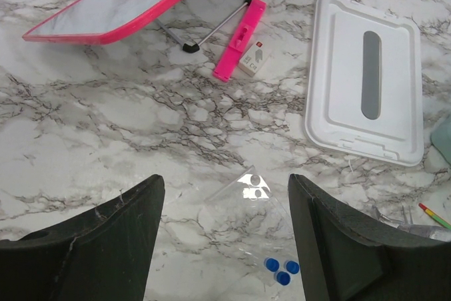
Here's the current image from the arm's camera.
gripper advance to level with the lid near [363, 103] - 269 mm
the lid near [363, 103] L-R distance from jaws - right by 208 mm
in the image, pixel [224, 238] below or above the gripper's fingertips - below
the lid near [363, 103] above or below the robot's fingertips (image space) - above
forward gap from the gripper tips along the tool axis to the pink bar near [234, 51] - 315 mm
